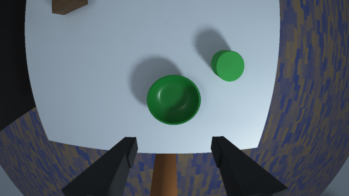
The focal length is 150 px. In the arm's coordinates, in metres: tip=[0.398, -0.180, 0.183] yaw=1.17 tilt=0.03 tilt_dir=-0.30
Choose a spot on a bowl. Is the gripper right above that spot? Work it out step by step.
Bowl: pixel (173, 99)
Where the gripper would land: (173, 93)
Error right in the image ≈ 0.000 m
Error up in the image ≈ -0.010 m
Image right, in the arm's axes = (cos(yaw), sin(yaw)) = (cos(1.17), sin(1.17)) = (0.390, 0.921)
Image up, in the arm's axes = (-sin(yaw), cos(yaw)) = (-0.921, 0.390)
Move = error right × image right + error up × image up = 0.000 × (0.390, 0.921) + (-0.010) × (-0.921, 0.390) = (0.009, -0.004) m
Target = tip + move = (0.398, -0.180) + (0.009, -0.004) = (0.407, -0.184) m
Length of the move = √(0.009² + (-0.004)²) = 0.010 m
Lined up (within 0.02 m)? 0.010 < 0.02, so yes
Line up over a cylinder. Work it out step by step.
Cylinder: pixel (227, 64)
Where the gripper would land: (173, 93)
Error right in the image ≈ 0.076 m
Error up in the image ≈ 0.052 m
Image right, in the arm's axes = (cos(yaw), sin(yaw)) = (cos(1.17), sin(1.17)) = (0.390, 0.921)
Image up, in the arm's axes = (-sin(yaw), cos(yaw)) = (-0.921, 0.390)
Move = error right × image right + error up × image up = 0.076 × (0.390, 0.921) + 0.052 × (-0.921, 0.390) = (-0.018, 0.090) m
Target = tip + move = (0.398, -0.180) + (-0.018, 0.090) = (0.380, -0.090) m
Length of the move = √((-0.018)² + 0.090²) = 0.092 m
Lined up before the move (within 0.02 m)? 0.092 ≥ 0.02, so no
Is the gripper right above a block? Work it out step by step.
Block: pixel (66, 6)
Where the gripper would land: (173, 93)
Error right in the image ≈ -0.166 m
Error up in the image ≈ 0.159 m
Image right, in the arm's axes = (cos(yaw), sin(yaw)) = (cos(1.17), sin(1.17)) = (0.390, 0.921)
Image up, in the arm's axes = (-sin(yaw), cos(yaw)) = (-0.921, 0.390)
Move = error right × image right + error up × image up = -0.166 × (0.390, 0.921) + 0.159 × (-0.921, 0.390) = (-0.211, -0.091) m
Target = tip + move = (0.398, -0.180) + (-0.211, -0.091) = (0.187, -0.271) m
Length of the move = √((-0.211)² + (-0.091)²) = 0.230 m
Lined up (within 0.02 m)? 0.230 ≥ 0.02, so no
